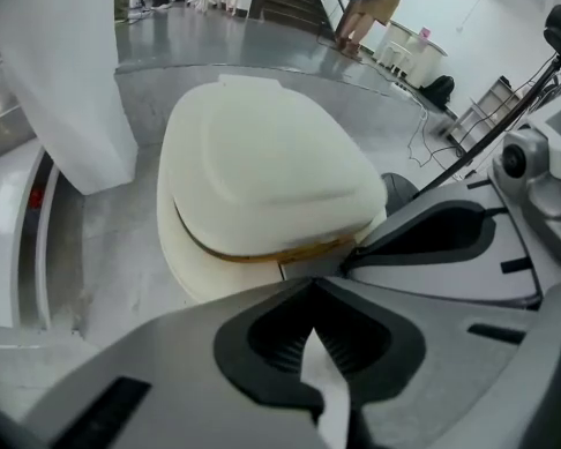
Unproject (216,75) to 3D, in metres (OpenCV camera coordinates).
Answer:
(-0.238, -0.480, 0.443)

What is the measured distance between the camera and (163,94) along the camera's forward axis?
0.428 metres

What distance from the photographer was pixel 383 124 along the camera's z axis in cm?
98.9

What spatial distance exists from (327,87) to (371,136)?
1.785 ft

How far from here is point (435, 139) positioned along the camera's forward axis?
54.61 inches

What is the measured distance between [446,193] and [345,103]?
92.4 cm

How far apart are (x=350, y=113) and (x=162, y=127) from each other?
0.938 m

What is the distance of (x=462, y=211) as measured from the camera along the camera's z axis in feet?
0.244

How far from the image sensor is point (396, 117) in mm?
959

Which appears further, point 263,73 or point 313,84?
point 313,84

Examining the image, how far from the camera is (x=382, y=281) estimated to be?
0.086 m

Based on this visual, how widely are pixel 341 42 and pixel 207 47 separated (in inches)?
66.55

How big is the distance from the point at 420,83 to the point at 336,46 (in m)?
1.585

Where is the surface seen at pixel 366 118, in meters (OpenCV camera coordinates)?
(0.539, -0.675, 0.879)

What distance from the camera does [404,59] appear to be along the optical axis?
55.38 inches

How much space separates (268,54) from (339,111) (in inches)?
18.56

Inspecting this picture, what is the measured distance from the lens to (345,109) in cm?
76.4

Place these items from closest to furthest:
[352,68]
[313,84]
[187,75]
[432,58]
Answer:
1. [187,75]
2. [313,84]
3. [352,68]
4. [432,58]

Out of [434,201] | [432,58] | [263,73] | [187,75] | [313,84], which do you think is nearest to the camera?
[434,201]

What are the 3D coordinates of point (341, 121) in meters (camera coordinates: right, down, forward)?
(0.340, -0.593, 0.841)

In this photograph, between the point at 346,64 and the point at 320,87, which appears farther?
the point at 346,64

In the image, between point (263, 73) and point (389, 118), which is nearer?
point (263, 73)

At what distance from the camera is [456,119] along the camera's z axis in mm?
1414
